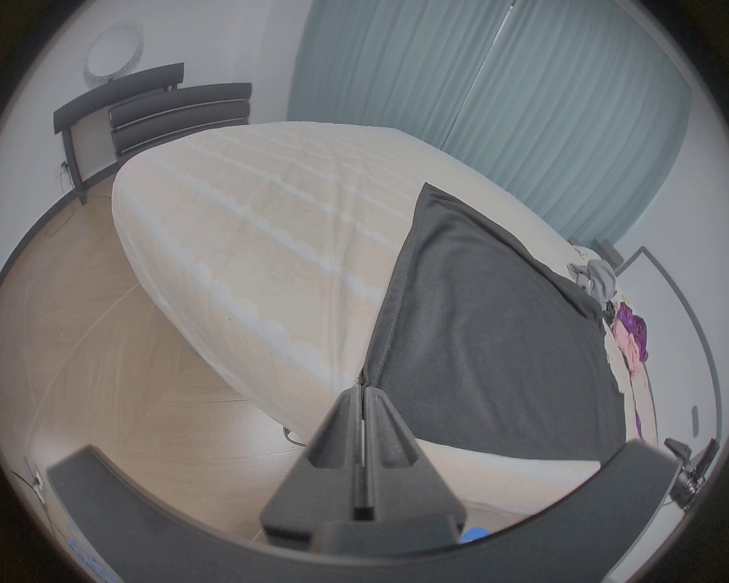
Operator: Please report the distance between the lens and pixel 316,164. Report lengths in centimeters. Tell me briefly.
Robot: Measured from the camera, pixel 316,164 is 29.6 centimeters away.
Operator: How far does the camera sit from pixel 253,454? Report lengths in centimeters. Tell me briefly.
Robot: Looking through the camera, pixel 253,454 is about 33.7 centimeters away.
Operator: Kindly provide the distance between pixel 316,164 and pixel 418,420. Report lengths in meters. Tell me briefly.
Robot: The estimated distance from pixel 418,420 to pixel 316,164 is 0.372 meters.
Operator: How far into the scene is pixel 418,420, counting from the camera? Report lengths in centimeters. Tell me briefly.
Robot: The camera sees pixel 418,420 at a depth of 11.1 centimeters.
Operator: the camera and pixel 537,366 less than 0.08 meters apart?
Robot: No
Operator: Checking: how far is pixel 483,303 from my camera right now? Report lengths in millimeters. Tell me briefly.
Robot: Measured from the camera, pixel 483,303 is 191 millimeters away.
